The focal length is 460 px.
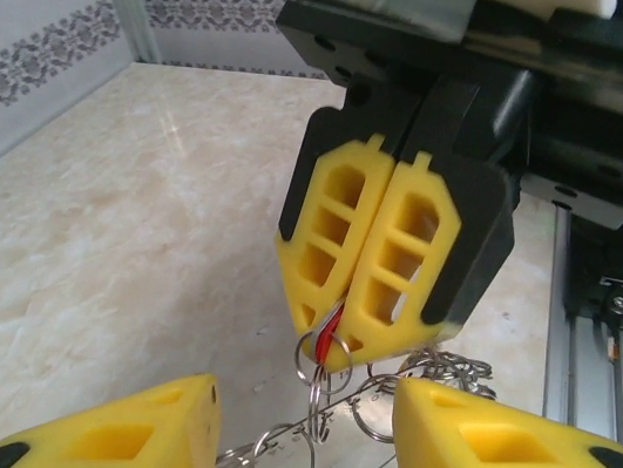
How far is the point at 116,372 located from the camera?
37.1 centimetres

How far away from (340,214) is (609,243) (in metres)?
0.37

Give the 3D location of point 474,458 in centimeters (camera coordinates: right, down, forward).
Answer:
(2.2, 3.0, 6.3)

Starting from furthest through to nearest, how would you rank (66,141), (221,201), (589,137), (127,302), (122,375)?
(66,141)
(221,201)
(127,302)
(122,375)
(589,137)

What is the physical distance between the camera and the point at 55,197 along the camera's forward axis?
552mm

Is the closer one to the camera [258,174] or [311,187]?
[311,187]

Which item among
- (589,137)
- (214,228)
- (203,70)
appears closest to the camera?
(589,137)

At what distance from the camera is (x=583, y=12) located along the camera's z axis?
0.09 meters

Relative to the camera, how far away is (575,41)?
0.09m

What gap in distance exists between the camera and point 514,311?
37.8 cm

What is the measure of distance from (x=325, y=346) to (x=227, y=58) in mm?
810

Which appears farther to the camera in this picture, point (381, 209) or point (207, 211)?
point (207, 211)

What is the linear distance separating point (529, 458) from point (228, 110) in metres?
0.65

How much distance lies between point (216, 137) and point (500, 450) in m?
0.58

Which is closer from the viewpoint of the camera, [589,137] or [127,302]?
[589,137]

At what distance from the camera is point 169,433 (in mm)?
68

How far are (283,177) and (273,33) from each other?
358 millimetres

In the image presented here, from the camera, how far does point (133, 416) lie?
0.07 metres

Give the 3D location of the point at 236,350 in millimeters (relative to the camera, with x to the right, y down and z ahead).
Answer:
(-61, 95, 377)

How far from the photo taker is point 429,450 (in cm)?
7.0

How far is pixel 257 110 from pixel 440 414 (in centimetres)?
62.5

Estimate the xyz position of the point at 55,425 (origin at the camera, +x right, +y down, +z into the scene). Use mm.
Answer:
(-40, 30, 70)

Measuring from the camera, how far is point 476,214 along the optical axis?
0.10m
